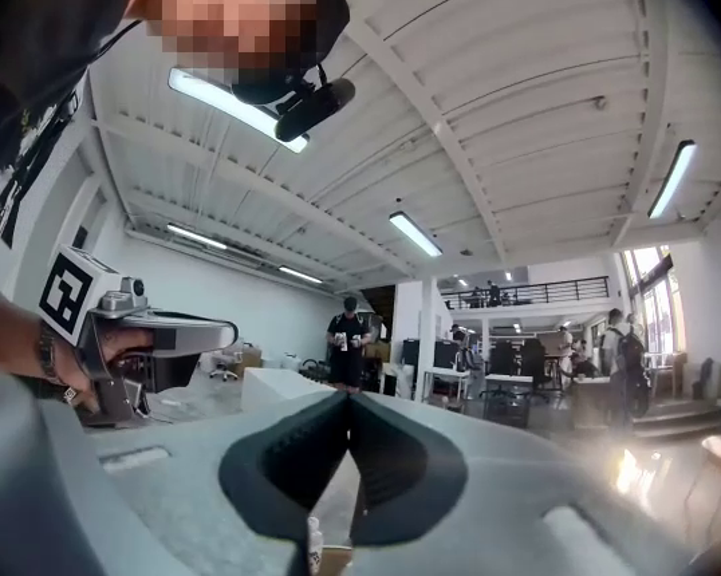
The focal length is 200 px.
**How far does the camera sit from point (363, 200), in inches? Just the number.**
102.6

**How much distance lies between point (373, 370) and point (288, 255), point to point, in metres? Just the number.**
3.411

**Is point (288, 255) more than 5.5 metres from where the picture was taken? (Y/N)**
N.

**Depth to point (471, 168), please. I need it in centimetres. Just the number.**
177.2

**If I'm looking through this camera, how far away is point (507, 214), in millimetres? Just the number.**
2425

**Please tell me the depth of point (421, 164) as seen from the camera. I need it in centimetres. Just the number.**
192.4

